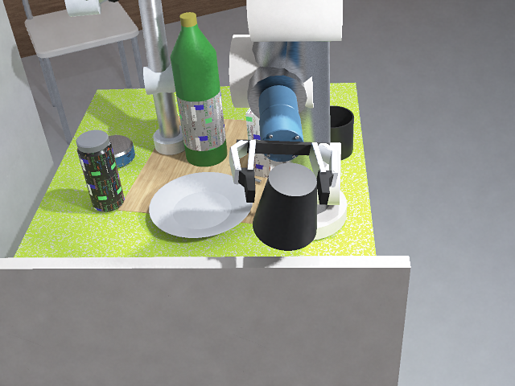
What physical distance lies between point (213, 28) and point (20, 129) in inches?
96.27

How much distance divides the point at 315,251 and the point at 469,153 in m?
1.81

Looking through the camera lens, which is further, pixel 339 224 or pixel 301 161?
pixel 339 224

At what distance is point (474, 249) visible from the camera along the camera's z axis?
7.598 feet

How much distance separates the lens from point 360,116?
9.999 feet

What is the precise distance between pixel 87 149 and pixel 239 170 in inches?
18.59

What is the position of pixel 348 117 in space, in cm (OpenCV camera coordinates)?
(18.8, -15.6, 136.2)

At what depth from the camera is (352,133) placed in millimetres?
1341

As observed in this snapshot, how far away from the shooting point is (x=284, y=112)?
0.86m

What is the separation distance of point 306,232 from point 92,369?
0.41 meters

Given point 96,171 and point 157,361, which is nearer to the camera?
point 157,361

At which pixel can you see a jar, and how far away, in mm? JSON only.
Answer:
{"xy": [100, 170], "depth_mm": 1207}

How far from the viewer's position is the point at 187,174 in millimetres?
1316

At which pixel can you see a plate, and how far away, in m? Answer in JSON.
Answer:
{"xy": [199, 205], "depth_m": 1.264}

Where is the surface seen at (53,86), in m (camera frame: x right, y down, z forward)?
(-0.873, -0.456, 2.832)

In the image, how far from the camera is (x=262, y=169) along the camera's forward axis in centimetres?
131.5

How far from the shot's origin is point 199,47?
1224 millimetres

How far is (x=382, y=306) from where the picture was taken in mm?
841

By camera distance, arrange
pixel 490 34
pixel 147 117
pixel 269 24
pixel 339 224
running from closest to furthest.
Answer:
pixel 269 24, pixel 339 224, pixel 147 117, pixel 490 34
